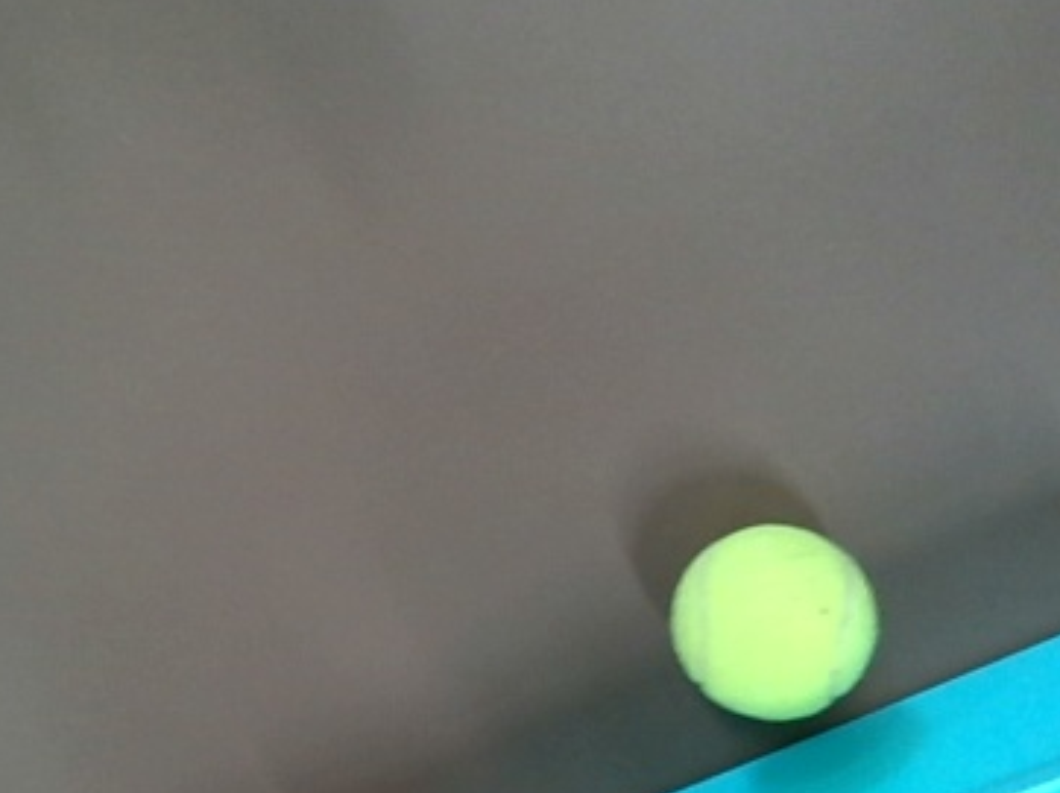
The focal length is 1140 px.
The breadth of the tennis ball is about 67mm.
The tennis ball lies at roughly 379mm from the camera.
